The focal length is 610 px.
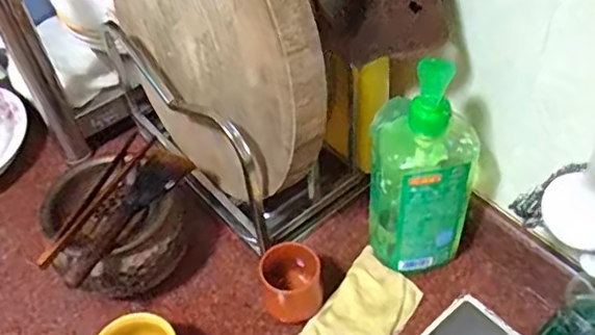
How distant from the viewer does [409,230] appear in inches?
23.37

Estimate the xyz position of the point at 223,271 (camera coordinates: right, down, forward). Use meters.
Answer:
(-0.083, 0.115, 0.676)

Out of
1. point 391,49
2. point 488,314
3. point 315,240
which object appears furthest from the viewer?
point 315,240

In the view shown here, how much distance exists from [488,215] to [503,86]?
0.151m

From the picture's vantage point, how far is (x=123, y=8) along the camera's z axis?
68.9 centimetres

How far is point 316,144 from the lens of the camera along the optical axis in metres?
0.555

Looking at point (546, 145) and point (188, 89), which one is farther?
point (188, 89)

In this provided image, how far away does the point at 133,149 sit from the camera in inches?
25.84

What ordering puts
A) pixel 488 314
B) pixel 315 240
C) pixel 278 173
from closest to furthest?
pixel 278 173
pixel 488 314
pixel 315 240

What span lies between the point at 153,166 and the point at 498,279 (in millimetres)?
382

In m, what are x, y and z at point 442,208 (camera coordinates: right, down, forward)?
(0.139, 0.039, 0.581)

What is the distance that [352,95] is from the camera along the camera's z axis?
0.601 m

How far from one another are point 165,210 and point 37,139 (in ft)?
0.857

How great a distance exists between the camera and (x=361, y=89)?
60.6cm

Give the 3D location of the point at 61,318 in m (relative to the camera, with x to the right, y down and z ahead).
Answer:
(-0.250, 0.161, 0.645)

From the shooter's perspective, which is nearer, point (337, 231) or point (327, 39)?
point (327, 39)

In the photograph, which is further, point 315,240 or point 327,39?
point 315,240

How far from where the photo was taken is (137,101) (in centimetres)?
79.6

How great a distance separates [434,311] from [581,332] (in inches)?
5.95

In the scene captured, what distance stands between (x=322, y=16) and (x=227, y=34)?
86 mm

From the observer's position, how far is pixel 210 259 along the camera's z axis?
684 mm

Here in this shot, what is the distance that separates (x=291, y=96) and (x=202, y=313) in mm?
279

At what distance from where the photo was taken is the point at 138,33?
2.264 feet
